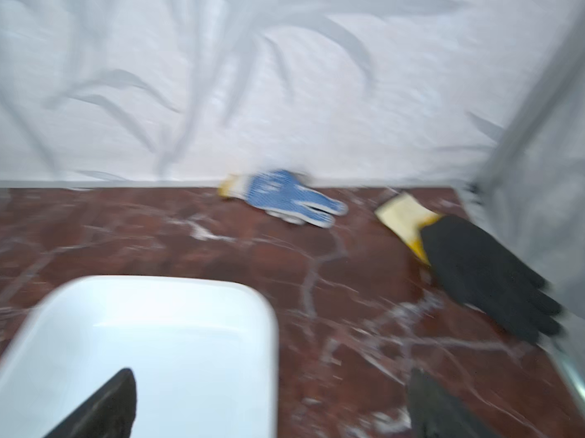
closer to viewer the point at 38,77 vs the point at 146,283 ... The point at 146,283
the point at 268,419 depth estimate ... 0.230 m
depth to the point at 85,166 ... 0.499 m
the point at 366,60 camera distance ... 0.412 m
farther from lens, the point at 550,133 or the point at 308,388 ... The point at 550,133
straight-line distance the point at 38,77 to the point at 146,283 ... 0.360 m
